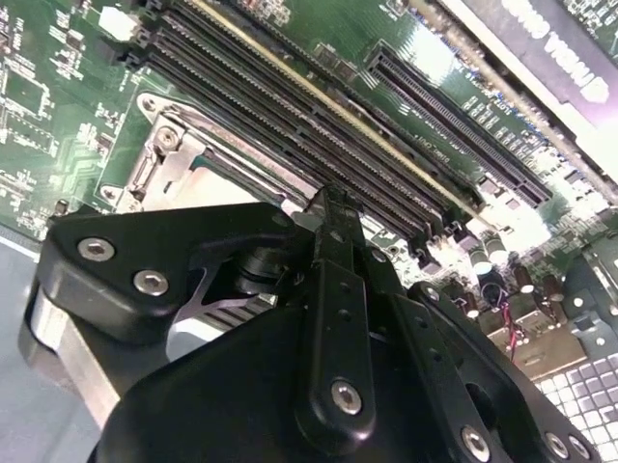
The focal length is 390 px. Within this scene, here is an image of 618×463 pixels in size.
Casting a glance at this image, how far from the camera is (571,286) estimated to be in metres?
0.182

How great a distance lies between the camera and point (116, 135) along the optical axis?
163mm

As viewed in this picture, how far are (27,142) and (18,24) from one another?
5.2 centimetres

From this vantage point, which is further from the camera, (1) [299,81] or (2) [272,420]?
(1) [299,81]

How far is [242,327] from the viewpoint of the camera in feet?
0.249

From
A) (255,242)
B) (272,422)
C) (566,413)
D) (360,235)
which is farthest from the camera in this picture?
(566,413)

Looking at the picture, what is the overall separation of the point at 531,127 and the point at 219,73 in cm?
11.7

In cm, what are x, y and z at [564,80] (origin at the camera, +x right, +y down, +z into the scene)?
(4.5, -2.6, 6.6)

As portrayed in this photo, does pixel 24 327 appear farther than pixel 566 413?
No

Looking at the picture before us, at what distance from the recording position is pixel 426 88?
0.127 metres

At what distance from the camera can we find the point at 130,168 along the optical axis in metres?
0.173

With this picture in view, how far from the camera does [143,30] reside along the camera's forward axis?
0.402ft

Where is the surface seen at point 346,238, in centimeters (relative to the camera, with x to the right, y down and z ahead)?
(1.2, 0.3, 12.0)

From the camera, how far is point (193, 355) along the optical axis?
6.6 centimetres

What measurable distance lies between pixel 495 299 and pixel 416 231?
0.050 metres

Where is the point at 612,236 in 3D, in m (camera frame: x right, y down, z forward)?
(0.133, 0.003, 0.164)

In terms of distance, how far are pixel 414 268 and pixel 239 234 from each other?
0.395 ft

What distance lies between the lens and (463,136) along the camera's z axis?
135mm

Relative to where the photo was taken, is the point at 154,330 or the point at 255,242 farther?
the point at 255,242

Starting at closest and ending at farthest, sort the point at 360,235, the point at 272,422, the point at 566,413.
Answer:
the point at 272,422, the point at 360,235, the point at 566,413

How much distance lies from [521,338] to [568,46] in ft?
0.554

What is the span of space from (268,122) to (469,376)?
0.365ft

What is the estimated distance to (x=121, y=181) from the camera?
0.179 m
